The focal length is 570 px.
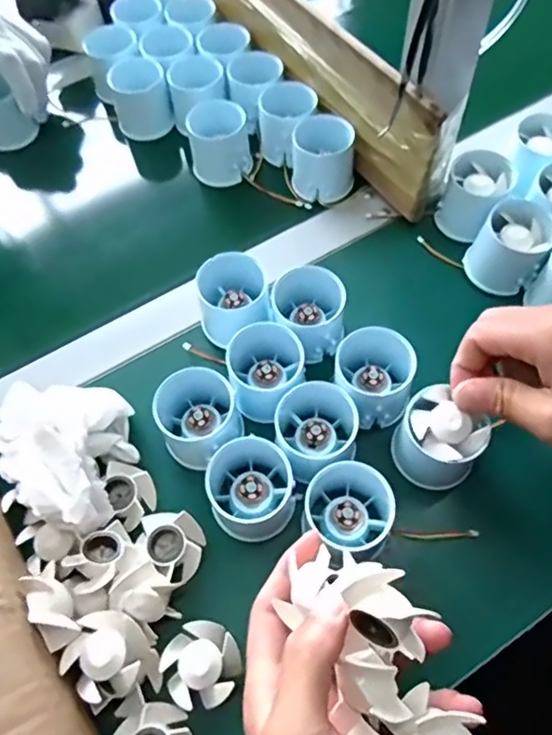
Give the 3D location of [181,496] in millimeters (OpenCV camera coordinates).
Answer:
(-64, 88, 386)

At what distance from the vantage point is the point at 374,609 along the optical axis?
0.233 meters

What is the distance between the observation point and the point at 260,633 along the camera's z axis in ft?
0.928

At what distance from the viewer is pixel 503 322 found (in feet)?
1.021

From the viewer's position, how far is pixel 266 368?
39.1 centimetres

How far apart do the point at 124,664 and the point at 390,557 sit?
16.6 centimetres

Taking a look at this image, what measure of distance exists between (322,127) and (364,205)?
7.6 cm

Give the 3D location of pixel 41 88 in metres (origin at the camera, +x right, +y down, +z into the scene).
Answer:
(-0.228, -0.271, 0.550)

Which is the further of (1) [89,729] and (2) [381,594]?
(1) [89,729]

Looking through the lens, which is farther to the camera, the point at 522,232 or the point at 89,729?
the point at 522,232

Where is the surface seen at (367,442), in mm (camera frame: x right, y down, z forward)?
(64, 52, 394)

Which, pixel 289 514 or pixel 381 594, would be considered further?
pixel 289 514

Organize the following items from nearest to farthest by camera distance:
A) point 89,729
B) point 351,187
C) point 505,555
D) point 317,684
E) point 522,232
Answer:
point 317,684 → point 89,729 → point 505,555 → point 522,232 → point 351,187

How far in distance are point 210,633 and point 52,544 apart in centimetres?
11.4

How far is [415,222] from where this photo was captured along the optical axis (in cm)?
48.4

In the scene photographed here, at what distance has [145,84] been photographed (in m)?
0.535

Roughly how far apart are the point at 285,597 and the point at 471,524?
0.145 meters

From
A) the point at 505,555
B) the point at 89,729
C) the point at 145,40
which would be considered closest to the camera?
the point at 89,729

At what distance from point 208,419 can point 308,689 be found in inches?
7.44

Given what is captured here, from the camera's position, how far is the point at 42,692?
0.277 metres

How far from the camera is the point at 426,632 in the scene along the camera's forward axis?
25.8 cm

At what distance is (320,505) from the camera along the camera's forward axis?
14.90 inches

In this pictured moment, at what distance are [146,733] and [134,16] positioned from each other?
0.621 metres
